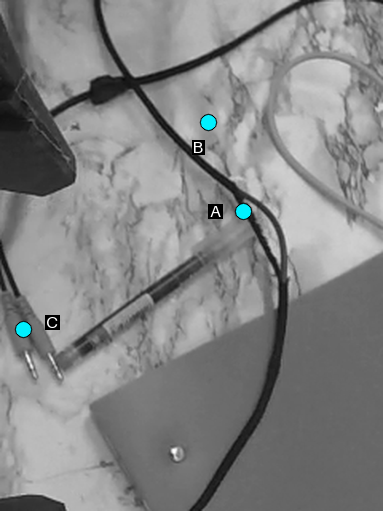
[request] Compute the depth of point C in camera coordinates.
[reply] approximately 12.0 inches
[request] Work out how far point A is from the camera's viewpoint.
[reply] approximately 14.6 inches
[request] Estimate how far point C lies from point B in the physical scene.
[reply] approximately 6.8 inches
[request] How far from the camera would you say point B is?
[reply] approximately 15.6 inches
